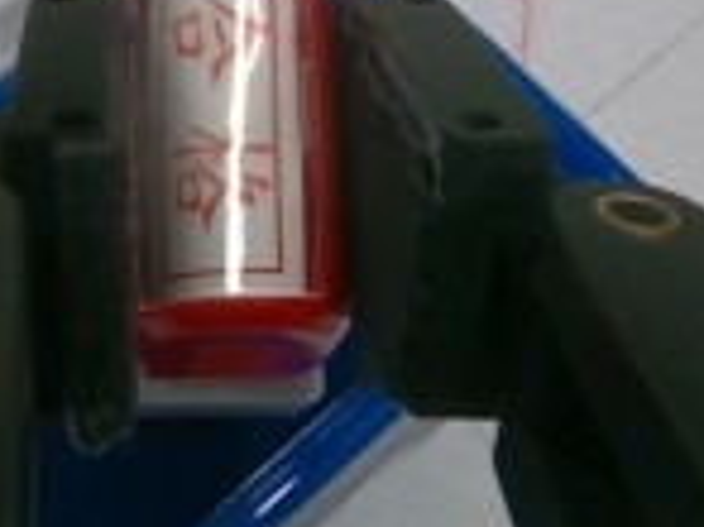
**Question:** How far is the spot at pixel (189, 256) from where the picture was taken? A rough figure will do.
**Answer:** About 0.10 metres

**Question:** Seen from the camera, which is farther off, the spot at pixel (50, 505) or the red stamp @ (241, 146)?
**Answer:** The spot at pixel (50, 505)

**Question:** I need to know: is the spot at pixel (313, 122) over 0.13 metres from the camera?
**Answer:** No

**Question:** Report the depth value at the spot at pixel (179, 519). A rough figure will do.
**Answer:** About 0.15 metres

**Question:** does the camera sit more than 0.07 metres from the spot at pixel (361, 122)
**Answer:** Yes

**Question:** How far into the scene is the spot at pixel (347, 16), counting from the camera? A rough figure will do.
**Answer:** About 0.11 metres

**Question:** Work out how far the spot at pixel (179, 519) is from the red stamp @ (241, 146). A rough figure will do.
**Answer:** About 0.07 metres

